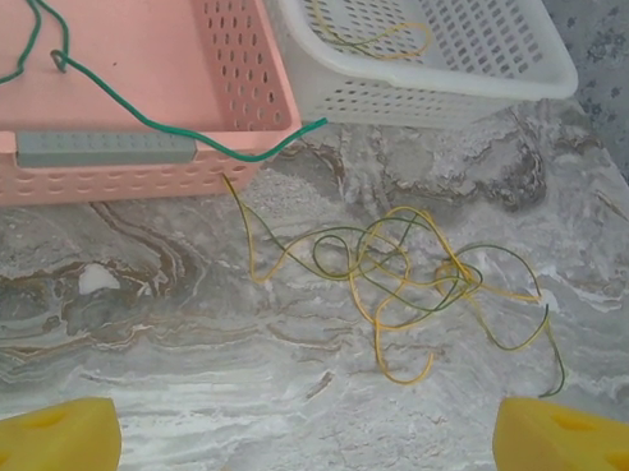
[request] Estimate how much forward motion is left before the fingertips come level with the white basket at (495,55). I need it in cm. Round it.
[reply] 41
[request] Would the pink basket at (160,7) remain out ahead of the end effector after it moves 90cm forward? True or false?
[reply] False.
[request] sideways and vertical correction to aim the gripper at the white basket at (495,55)? I need it in cm. Round it. Count right and up as positive.
[reply] 17, 3
[request] In this wrist-cam shot, is the pink basket at (160,7) on the left or the right side of the fingers?
[reply] left
